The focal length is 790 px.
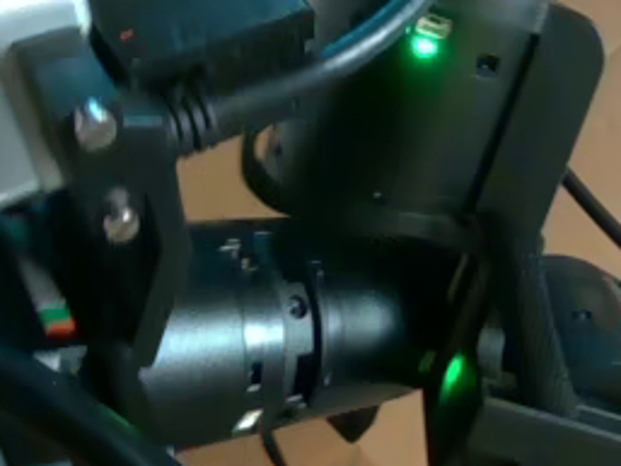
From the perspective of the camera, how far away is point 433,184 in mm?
192

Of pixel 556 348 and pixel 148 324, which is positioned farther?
pixel 556 348

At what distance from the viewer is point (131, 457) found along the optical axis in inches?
2.86

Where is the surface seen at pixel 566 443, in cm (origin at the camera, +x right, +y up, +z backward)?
(6.2, -5.1, -18.4)

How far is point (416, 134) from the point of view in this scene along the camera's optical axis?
184mm

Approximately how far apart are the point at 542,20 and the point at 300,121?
2.34 inches

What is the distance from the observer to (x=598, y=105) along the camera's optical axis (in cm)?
82.2

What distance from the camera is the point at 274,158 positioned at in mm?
198

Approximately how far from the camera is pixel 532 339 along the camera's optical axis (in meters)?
0.190

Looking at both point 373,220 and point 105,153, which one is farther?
point 373,220

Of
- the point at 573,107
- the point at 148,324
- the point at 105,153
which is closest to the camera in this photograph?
the point at 105,153

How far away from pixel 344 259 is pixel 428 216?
24 millimetres

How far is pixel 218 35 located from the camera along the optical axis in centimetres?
11.9

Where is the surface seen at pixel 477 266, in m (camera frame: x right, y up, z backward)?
(0.043, -0.009, -0.203)

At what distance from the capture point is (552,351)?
0.189 m

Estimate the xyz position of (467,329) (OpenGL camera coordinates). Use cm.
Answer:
(4.1, -2.5, -20.2)

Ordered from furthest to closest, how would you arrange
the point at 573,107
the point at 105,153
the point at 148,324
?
the point at 573,107 > the point at 148,324 > the point at 105,153

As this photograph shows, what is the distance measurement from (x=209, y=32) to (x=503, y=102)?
92 millimetres

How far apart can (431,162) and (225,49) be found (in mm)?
81

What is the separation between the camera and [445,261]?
8.49 inches

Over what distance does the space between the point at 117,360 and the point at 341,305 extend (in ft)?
0.219

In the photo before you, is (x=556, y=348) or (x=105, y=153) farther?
(x=556, y=348)
